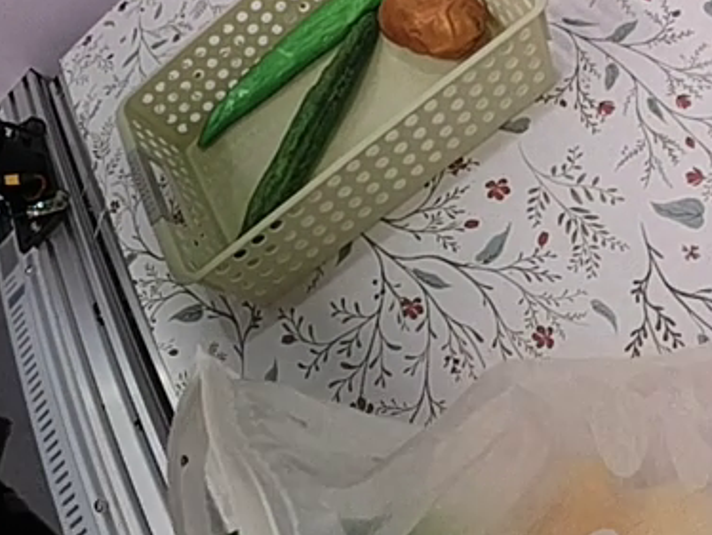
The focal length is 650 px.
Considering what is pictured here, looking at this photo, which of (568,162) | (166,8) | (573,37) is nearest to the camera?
(568,162)

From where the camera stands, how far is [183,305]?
1.640 ft

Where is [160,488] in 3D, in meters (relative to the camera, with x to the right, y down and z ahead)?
(-0.141, 0.163, 0.445)

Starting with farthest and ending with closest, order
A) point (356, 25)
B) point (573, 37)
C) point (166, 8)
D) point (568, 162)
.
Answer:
point (166, 8) → point (356, 25) → point (573, 37) → point (568, 162)

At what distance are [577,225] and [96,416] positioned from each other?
39.7 cm

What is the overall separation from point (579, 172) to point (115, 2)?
681mm

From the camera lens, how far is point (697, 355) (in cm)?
32.6

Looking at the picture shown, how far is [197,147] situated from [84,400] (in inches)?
9.49

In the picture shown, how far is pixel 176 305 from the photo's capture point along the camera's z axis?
1.653ft

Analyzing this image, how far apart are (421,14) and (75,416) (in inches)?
16.74

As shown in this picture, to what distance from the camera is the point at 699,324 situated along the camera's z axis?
0.332 meters

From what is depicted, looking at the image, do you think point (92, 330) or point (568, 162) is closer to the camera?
point (568, 162)

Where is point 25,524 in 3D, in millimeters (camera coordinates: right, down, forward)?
(-100, 80, 171)

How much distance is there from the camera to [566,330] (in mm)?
367

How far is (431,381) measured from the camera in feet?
1.283

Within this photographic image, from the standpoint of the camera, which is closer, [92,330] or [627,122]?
[627,122]

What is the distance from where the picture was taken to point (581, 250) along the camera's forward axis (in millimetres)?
380

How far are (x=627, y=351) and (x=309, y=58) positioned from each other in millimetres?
340

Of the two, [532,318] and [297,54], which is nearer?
[532,318]

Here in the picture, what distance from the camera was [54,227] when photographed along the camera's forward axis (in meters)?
0.615

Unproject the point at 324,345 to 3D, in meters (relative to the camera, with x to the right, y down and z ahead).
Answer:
(-0.021, 0.052, 0.433)

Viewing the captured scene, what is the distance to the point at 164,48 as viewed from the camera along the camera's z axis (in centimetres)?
65.0

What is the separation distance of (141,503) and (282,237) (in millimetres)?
229
